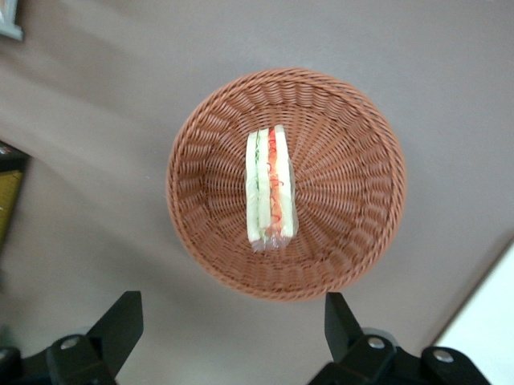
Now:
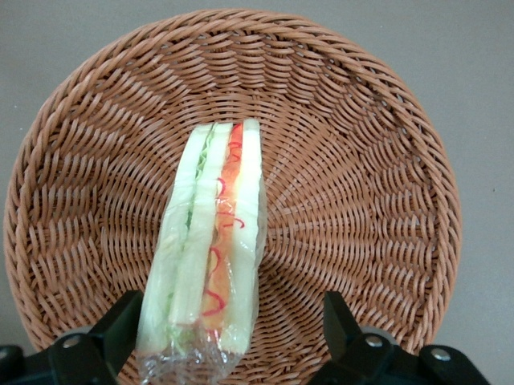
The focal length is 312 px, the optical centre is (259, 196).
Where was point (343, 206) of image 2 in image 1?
[340, 162]
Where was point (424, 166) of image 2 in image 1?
[378, 134]
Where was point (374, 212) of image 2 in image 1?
[360, 162]
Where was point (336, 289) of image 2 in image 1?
[344, 210]
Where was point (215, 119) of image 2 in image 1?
[258, 126]
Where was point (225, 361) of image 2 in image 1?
[284, 240]
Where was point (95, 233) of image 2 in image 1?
[205, 201]
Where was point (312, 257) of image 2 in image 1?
[326, 194]
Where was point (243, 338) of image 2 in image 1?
[290, 230]
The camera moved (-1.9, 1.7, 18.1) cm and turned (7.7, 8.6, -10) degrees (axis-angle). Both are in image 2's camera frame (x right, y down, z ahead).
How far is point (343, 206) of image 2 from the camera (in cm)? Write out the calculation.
In image 1: (340, 162)
Lens distortion: small
Without the rotation = (340, 162) rotated by (-7.7, -8.6, 10) degrees = (292, 214)
Shift in x = 292 - 343 = -51 px
Pixels from centre = 292 - 259 = 33 px
Depth = (focal length * move right - pixels from centre * move ahead) / shift = (312 * (-1.9) - 33 * 18.1) / (-51) = (-592.8 - 597.3) / (-51) = -1190.1 / (-51) = 23.3 cm
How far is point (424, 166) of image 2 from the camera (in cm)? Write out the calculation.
In image 1: (378, 134)
Lens distortion: small
Without the rotation = (378, 134) rotated by (-7.7, -8.6, 10) degrees = (331, 195)
Shift in x = 331 - 424 = -93 px
Pixels from centre = 331 - 259 = 72 px
Depth = (focal length * move right - pixels from centre * move ahead) / shift = (312 * (-1.9) - 72 * 18.1) / (-93) = (-592.8 - 1303.2) / (-93) = -1896 / (-93) = 20.4 cm
